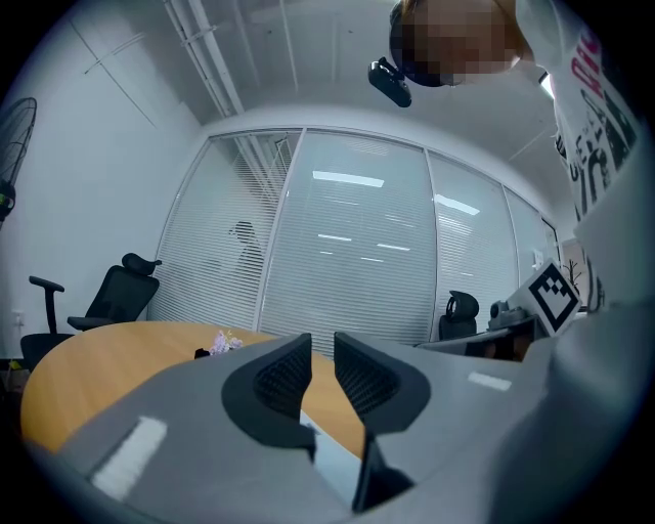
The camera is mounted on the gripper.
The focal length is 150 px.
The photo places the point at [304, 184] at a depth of 103.2 cm.
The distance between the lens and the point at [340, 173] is 104.5 cm.
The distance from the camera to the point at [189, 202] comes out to 106.3 cm.
